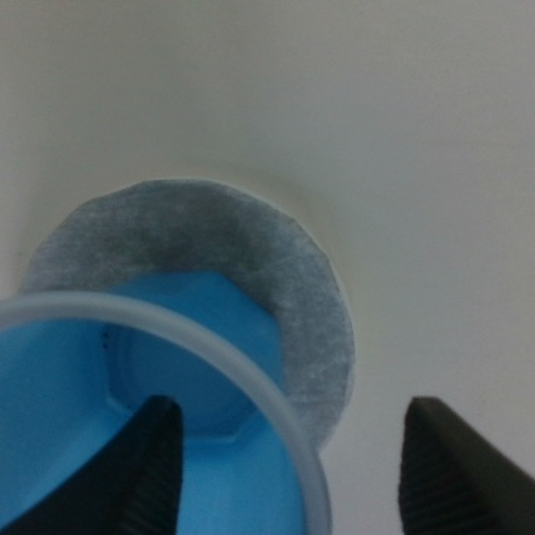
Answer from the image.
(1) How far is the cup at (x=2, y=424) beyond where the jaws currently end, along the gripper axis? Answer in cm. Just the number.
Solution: 3.5
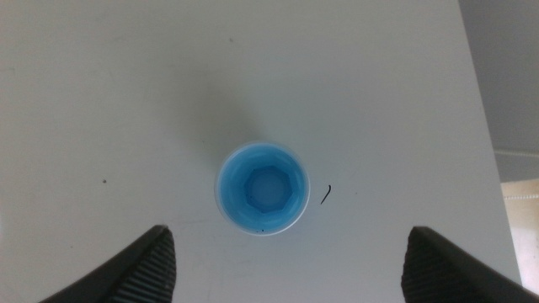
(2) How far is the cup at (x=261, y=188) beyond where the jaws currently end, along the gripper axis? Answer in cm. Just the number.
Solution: 23.4
